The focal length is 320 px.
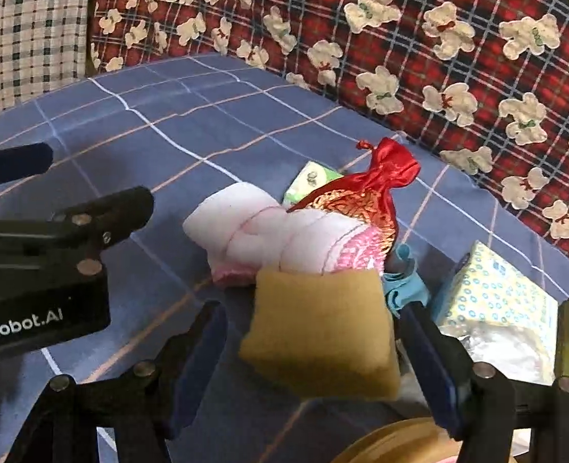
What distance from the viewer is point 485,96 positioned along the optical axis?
30.8 cm

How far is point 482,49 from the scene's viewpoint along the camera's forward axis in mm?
274

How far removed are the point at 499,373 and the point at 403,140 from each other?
0.400 meters

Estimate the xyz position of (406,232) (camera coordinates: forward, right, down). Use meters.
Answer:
(0.272, 0.111, 0.001)

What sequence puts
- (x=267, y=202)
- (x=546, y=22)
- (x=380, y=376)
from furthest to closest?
(x=546, y=22) > (x=267, y=202) > (x=380, y=376)

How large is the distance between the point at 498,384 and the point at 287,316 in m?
0.082

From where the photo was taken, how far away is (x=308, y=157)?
12.38 inches

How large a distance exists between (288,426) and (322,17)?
46.5 cm

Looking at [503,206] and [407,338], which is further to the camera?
[503,206]

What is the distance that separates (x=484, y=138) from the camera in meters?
0.341

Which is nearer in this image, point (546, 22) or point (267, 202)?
point (267, 202)

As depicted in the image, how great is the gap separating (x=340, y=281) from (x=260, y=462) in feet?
0.324

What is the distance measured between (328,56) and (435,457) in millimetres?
470

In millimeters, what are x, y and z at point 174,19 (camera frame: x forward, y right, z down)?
(538, -251, -455)

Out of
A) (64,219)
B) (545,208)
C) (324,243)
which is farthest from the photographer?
(545,208)

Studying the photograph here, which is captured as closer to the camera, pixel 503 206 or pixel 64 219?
pixel 64 219

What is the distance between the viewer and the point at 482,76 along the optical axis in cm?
29.5

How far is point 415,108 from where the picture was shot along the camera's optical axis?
1.236ft

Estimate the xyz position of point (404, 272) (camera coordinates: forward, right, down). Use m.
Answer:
(0.174, 0.070, 0.024)

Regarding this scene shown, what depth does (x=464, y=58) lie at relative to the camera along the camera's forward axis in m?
0.296

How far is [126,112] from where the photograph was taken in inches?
11.87

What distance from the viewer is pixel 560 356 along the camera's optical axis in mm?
152

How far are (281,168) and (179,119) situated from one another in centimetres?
13.2
